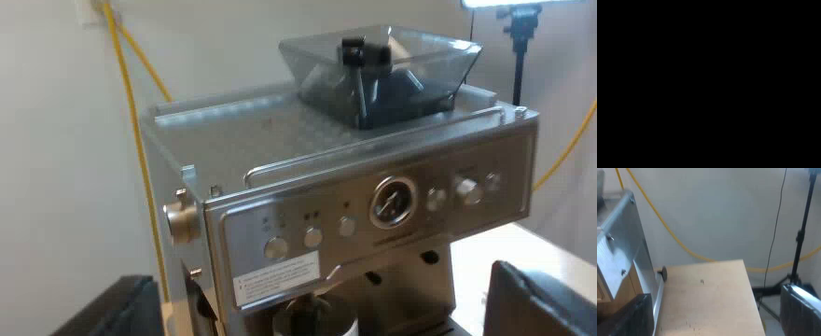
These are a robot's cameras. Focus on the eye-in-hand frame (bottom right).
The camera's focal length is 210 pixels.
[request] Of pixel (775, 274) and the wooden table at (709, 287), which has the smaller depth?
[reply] The wooden table at (709, 287) is the nearer one.
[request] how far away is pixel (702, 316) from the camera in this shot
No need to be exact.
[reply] Estimated at 0.6 m.
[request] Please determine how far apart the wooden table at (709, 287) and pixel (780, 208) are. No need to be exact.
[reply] My estimate is 0.7 m.
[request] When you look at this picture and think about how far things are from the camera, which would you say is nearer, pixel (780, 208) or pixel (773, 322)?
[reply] That would be pixel (780, 208).
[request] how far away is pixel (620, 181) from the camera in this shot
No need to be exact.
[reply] Somewhere near 1.0 m.
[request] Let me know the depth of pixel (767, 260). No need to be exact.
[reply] Close to 1.4 m.
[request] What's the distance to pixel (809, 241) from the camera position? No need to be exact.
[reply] Looks like 1.3 m.
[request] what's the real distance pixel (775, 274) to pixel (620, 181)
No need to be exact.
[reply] Looks like 1.1 m.
